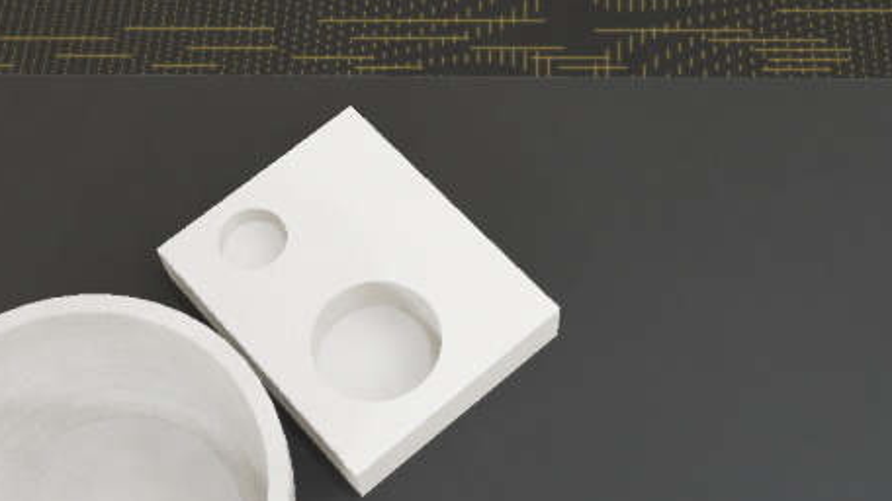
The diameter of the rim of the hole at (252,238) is 0.019 m.
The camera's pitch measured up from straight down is 28°.
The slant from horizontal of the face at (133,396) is 58°.
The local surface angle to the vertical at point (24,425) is 31°.
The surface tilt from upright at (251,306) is 90°.
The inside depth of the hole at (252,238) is 0.007 m.
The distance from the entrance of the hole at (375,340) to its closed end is 0.015 m.
